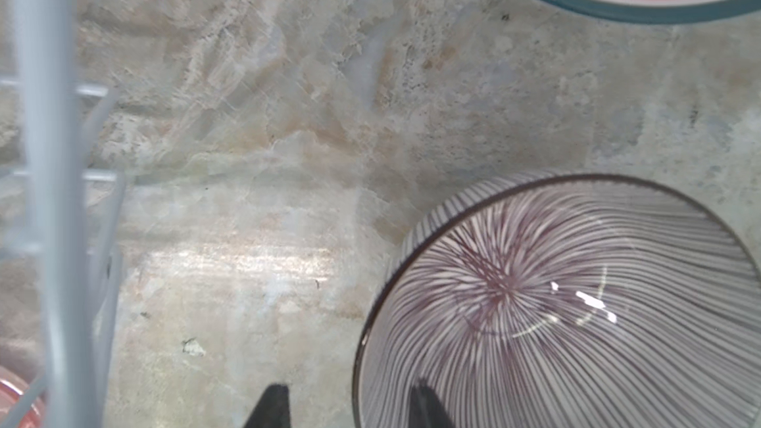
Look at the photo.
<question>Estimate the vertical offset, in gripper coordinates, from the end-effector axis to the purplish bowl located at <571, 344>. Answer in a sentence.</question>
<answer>The gripper's vertical error to the purplish bowl located at <571, 344>, expressed in its own frame, is 3.4 cm down.</answer>
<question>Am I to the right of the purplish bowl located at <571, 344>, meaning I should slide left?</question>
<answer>no</answer>
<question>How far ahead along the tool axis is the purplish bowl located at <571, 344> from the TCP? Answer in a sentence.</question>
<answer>In the gripper's forward direction, the gap from the tips to the purplish bowl located at <571, 344> measures 4.6 cm.</answer>
